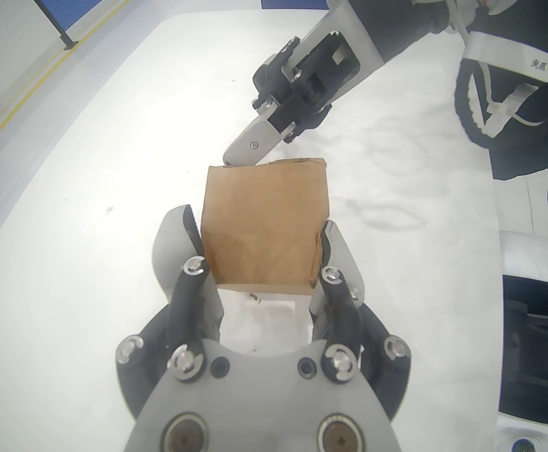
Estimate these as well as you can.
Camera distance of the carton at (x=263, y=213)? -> About 0.125 m
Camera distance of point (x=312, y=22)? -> About 0.343 m
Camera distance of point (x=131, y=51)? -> About 1.747 m
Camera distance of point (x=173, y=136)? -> About 0.278 m
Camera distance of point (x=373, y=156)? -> About 0.225 m
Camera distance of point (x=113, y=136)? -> About 0.297 m
